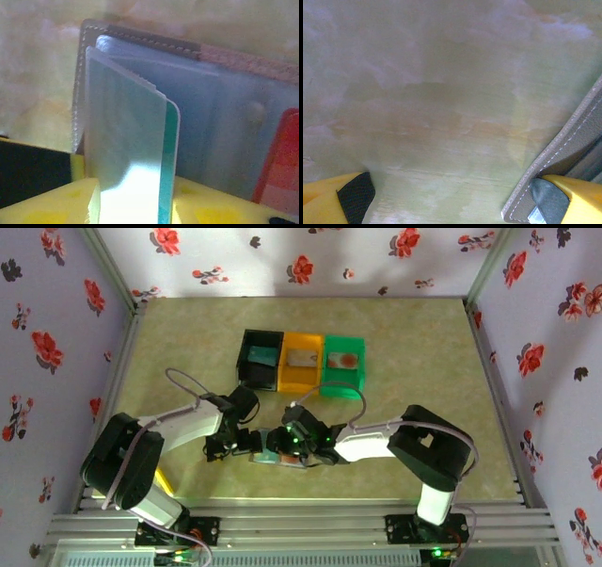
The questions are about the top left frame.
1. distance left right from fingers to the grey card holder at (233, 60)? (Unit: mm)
Right by 32 millimeters
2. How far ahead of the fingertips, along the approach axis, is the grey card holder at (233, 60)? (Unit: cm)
About 1.5 centimeters
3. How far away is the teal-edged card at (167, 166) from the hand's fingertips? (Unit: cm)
About 2.2 centimeters
